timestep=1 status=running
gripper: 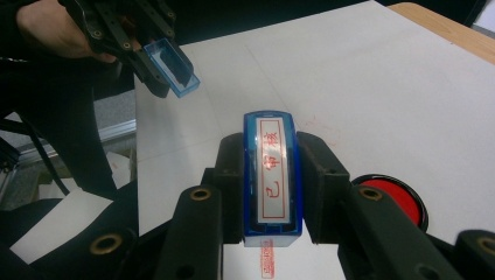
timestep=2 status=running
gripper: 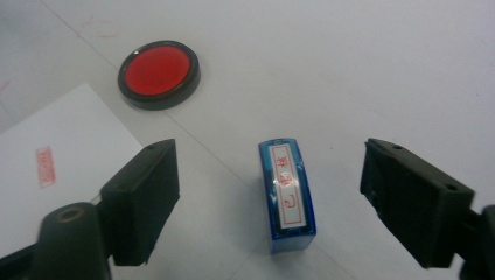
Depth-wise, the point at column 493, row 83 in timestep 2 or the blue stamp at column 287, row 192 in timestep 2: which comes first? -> the blue stamp at column 287, row 192 in timestep 2
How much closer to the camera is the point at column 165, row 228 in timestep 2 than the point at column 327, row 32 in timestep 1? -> 29.5 cm
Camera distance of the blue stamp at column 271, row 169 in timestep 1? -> 8.6 cm
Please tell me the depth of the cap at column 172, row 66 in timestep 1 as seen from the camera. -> 22.2 cm
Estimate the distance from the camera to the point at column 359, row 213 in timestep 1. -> 6.3 cm
